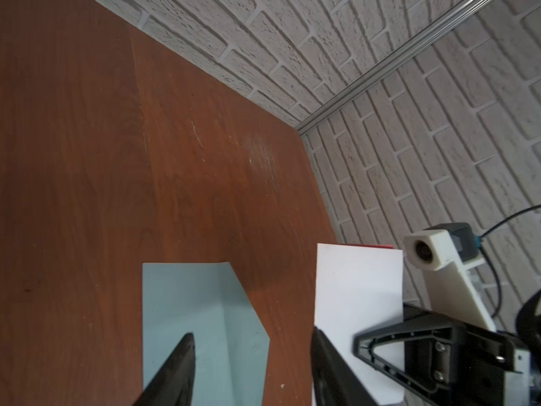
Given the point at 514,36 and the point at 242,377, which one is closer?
the point at 242,377

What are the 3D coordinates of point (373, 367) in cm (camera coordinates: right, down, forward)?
(8.5, 12.8, 19.1)

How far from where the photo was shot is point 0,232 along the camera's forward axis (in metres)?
0.175

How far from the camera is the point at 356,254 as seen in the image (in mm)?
201

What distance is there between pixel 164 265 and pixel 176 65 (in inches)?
14.68

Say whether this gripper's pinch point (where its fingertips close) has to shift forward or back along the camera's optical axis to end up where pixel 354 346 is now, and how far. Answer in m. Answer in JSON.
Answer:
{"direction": "forward", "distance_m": 0.102}

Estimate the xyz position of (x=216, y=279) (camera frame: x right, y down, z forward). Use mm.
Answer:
(-80, 105, 327)

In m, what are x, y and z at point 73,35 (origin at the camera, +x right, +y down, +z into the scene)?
(-0.267, -0.212, 0.299)

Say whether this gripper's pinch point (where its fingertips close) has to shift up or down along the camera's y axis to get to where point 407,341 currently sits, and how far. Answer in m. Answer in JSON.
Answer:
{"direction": "down", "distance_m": 0.064}

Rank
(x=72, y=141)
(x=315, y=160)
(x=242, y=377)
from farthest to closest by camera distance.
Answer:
(x=315, y=160) > (x=242, y=377) > (x=72, y=141)

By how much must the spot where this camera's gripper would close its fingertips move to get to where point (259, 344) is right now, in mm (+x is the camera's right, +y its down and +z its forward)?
(-10, 147, 248)

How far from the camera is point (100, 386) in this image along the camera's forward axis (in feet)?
0.612

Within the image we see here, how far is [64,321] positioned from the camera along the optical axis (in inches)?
7.28

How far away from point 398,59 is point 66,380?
36.59 inches

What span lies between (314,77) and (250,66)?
0.214 metres

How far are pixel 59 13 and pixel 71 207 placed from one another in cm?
26.4

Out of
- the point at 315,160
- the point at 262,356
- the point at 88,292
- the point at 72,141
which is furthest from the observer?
the point at 315,160

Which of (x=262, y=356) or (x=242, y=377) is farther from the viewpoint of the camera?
(x=262, y=356)

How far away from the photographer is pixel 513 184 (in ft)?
1.856

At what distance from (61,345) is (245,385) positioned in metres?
0.220

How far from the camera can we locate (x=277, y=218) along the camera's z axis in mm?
522

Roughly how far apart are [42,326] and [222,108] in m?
0.463

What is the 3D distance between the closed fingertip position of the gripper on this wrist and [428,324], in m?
0.179

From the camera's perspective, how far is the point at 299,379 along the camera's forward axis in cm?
38.3

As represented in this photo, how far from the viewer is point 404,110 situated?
2.326 feet

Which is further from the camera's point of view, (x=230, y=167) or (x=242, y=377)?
(x=230, y=167)

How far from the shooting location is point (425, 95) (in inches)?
26.85
